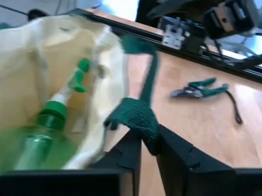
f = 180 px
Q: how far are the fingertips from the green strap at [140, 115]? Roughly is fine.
2 cm from the fingertips.
